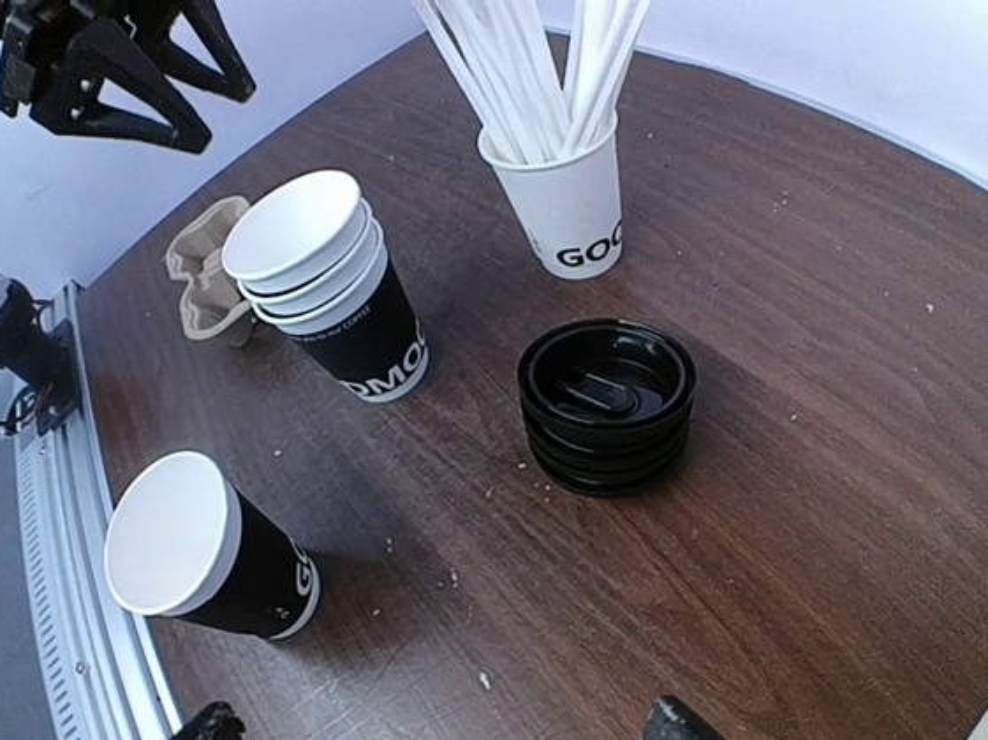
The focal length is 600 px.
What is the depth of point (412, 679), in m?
0.301
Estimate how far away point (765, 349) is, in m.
0.324
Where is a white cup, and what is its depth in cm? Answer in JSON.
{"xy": [289, 238], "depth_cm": 30.7}
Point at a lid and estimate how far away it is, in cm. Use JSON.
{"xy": [171, 545], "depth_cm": 26.8}
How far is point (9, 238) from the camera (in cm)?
67.3
